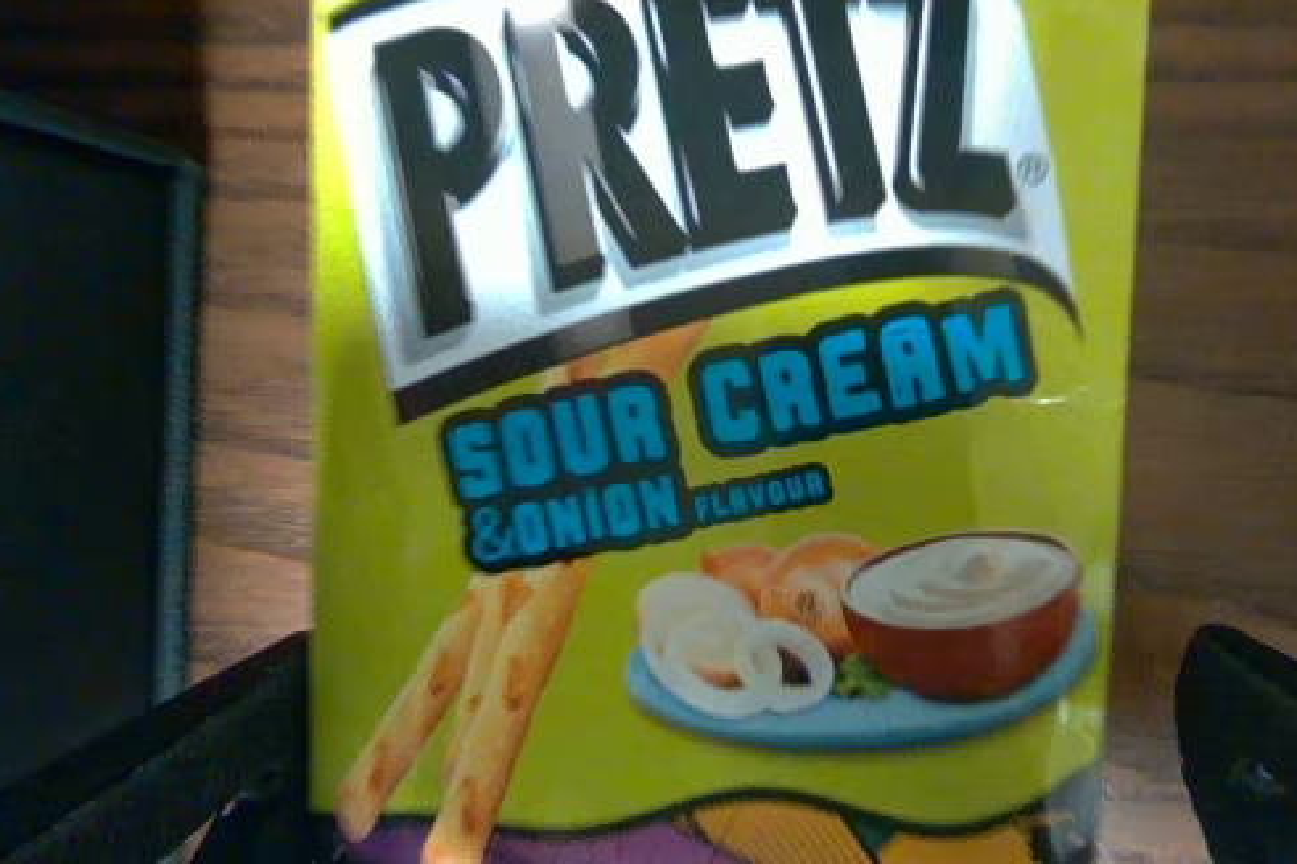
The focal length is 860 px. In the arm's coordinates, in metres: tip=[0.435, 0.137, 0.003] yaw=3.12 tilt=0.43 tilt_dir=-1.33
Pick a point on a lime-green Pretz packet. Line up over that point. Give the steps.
Lime-green Pretz packet: pixel (733, 363)
Spot straight below the gripper: (745, 698)
Offset right in the picture ≈ 0.001 m
Offset up in the picture ≈ 0.037 m
Picture right, in the arm's axes = (cos(yaw), sin(yaw)) = (cos(3.12), sin(3.12)) = (-1.000, 0.022)
Picture up, in the arm's axes = (-sin(yaw), cos(yaw)) = (-0.022, -1.000)
Move = offset right · picture right + offset up · picture up = 0.001 · (-1.000, 0.022) + 0.037 · (-0.022, -1.000) = (-0.002, -0.037) m
New position = tip + move = (0.435, 0.137) + (-0.002, -0.037) = (0.433, 0.100) m
Distance to move = √((-0.002)² + (-0.037)²) = 0.037 m
Lined up already (within 0.02 m)? 0.037 ≥ 0.02, so no
